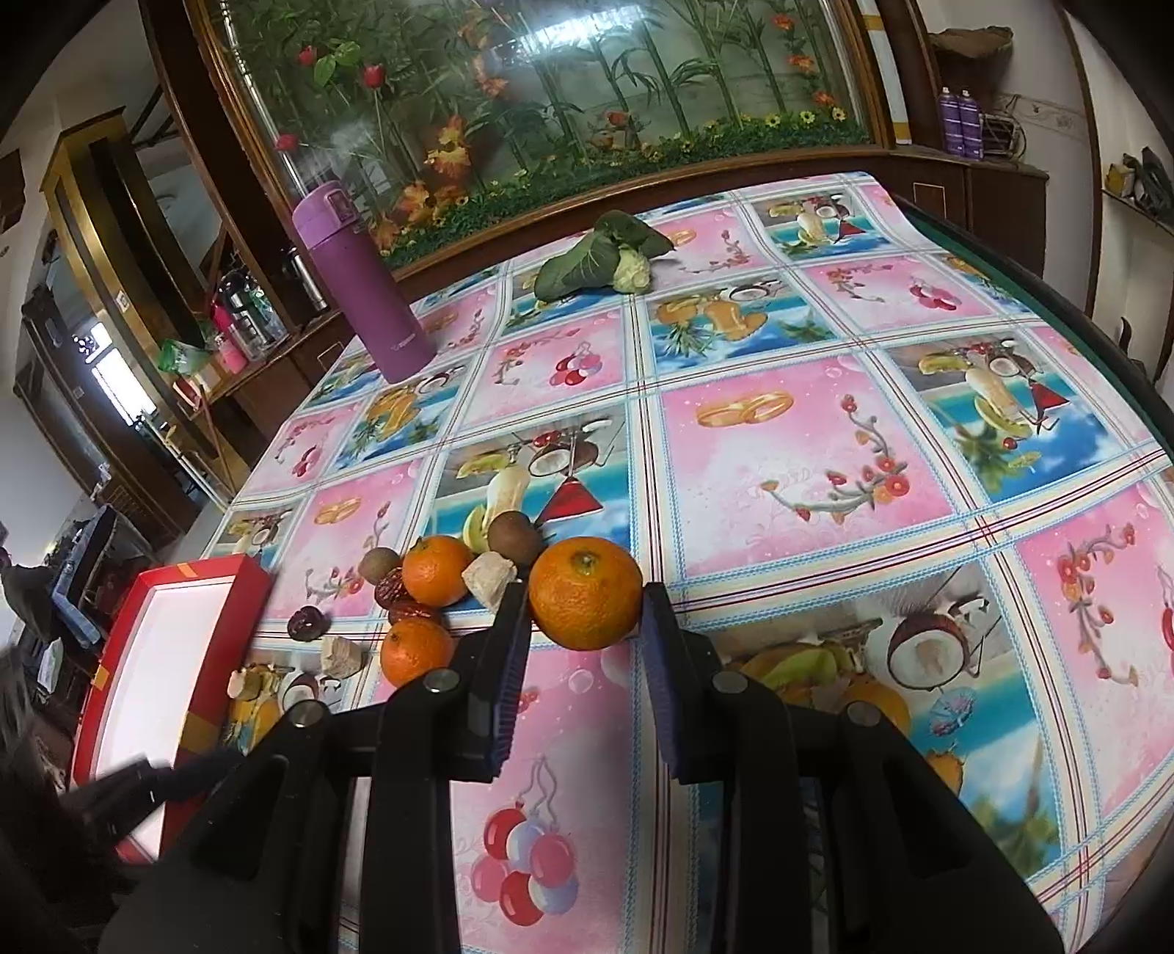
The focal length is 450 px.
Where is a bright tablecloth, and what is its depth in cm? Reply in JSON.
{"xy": [808, 456], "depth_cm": 19.3}
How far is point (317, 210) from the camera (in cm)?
30.7
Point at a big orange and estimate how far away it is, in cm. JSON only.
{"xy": [585, 593], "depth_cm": 11.0}
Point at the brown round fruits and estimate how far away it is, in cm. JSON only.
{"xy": [514, 538], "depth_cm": 19.7}
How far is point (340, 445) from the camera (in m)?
0.393
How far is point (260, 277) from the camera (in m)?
1.177
